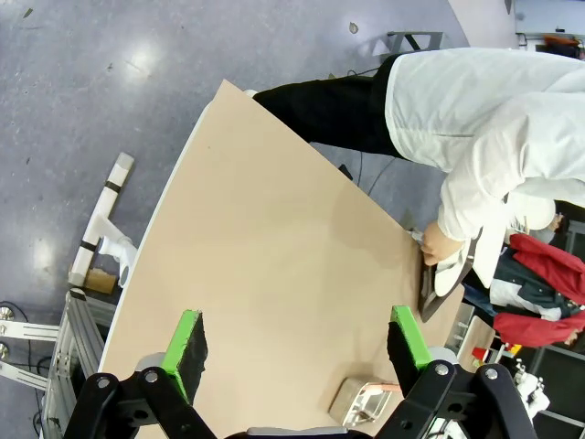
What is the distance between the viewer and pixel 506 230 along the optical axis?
171.1 centimetres

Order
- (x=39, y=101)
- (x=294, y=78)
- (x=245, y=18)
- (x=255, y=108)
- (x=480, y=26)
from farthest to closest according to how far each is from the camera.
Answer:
1. (x=480, y=26)
2. (x=294, y=78)
3. (x=245, y=18)
4. (x=39, y=101)
5. (x=255, y=108)

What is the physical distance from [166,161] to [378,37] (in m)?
1.608

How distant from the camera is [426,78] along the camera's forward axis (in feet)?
1.844

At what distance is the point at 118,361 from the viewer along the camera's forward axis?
0.349 metres

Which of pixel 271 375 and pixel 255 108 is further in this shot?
pixel 271 375

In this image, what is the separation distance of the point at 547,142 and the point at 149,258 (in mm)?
576

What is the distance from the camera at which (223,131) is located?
40.0 cm

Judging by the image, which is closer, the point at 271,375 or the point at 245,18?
the point at 271,375

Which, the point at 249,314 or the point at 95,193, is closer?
the point at 249,314

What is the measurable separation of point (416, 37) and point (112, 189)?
2113 millimetres

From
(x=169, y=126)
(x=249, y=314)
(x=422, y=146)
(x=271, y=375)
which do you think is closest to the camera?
(x=249, y=314)

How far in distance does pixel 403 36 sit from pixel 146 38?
5.369ft

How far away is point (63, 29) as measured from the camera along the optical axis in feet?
2.627

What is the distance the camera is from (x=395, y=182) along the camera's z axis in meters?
2.140

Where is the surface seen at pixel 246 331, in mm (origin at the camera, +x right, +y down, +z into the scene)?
(-68, 160, 479)

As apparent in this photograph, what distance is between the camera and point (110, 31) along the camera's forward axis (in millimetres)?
913

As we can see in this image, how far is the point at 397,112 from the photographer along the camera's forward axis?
0.624m

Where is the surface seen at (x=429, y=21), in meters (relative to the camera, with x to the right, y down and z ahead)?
(1.193, -1.762, 2.335)

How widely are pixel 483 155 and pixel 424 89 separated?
0.184 metres

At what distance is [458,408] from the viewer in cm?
9.7

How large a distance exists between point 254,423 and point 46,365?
0.941 m

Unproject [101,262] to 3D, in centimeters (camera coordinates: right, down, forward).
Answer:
(-67.0, 13.4, 103.3)
